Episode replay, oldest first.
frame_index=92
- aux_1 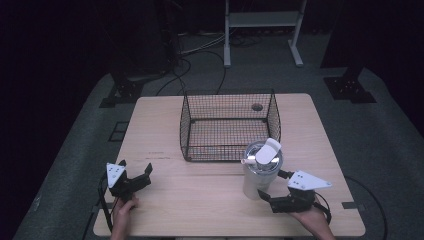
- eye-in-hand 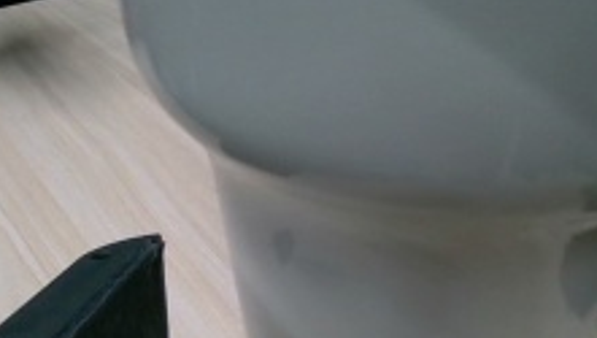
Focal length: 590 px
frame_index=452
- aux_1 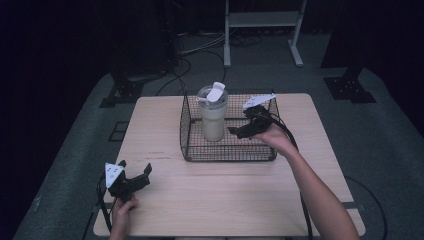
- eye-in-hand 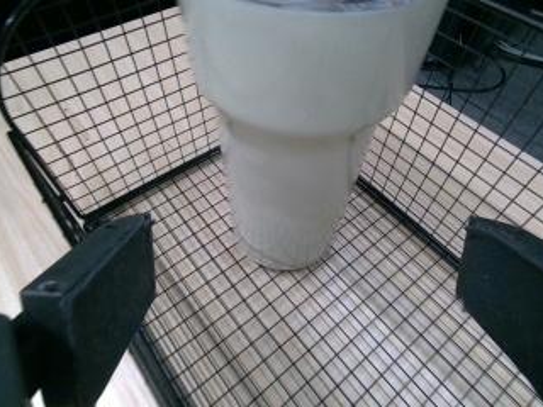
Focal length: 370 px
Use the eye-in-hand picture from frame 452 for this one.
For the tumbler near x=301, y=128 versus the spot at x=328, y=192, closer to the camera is the tumbler near x=301, y=128.
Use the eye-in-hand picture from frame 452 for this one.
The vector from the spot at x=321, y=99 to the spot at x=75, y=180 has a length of 26.4 centimeters.
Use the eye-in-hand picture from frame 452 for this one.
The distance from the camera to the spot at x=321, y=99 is 12.1 centimeters.
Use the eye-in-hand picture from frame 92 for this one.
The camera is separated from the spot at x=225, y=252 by 26.5 centimeters.
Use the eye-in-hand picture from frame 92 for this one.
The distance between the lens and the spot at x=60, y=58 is 43.9 centimeters.
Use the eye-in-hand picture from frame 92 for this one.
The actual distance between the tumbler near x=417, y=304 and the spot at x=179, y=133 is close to 27.9 centimeters.
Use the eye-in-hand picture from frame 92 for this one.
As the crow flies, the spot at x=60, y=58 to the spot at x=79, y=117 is 9.2 centimeters.
